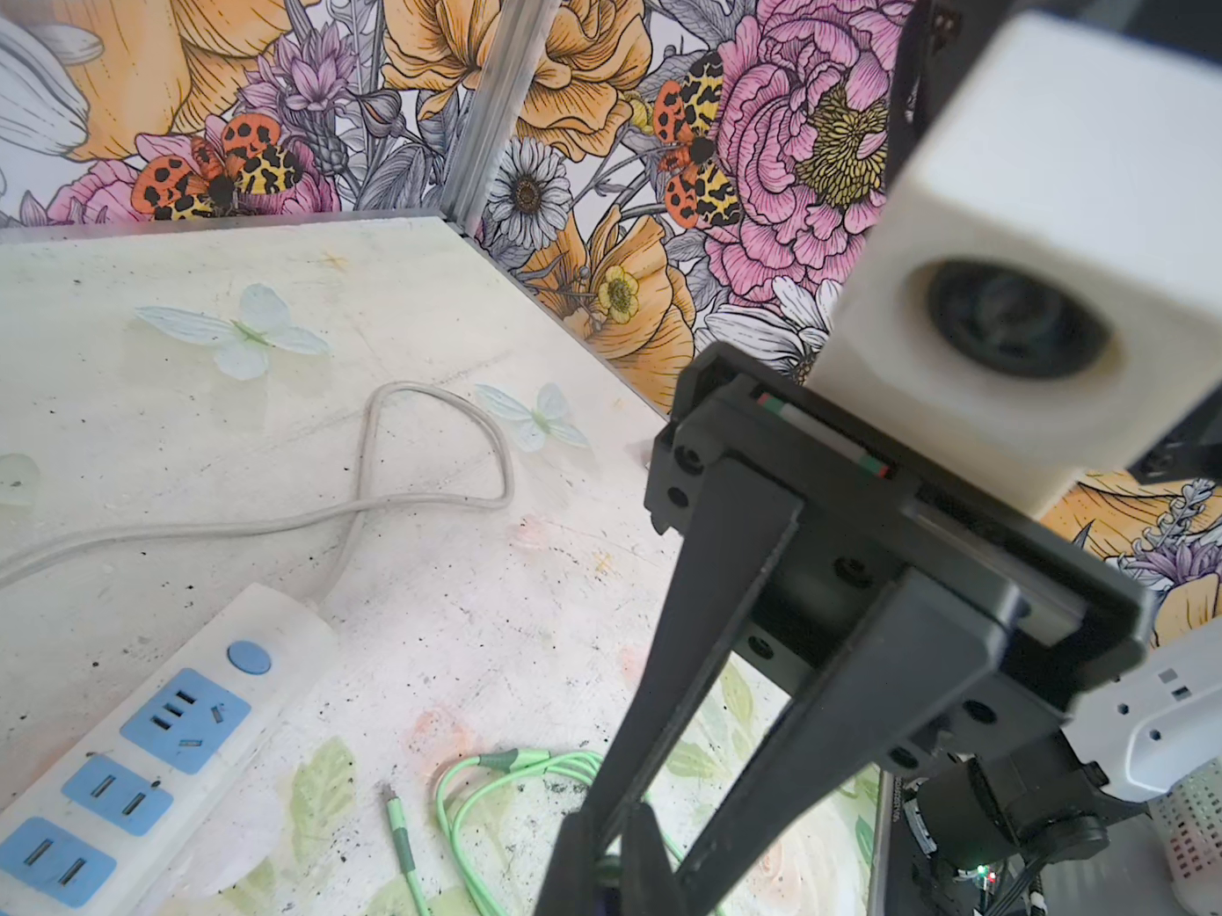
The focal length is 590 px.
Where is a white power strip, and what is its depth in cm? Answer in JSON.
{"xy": [61, 820], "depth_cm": 21.3}
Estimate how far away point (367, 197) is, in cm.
67.6
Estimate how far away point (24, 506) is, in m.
0.296
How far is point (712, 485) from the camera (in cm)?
12.2
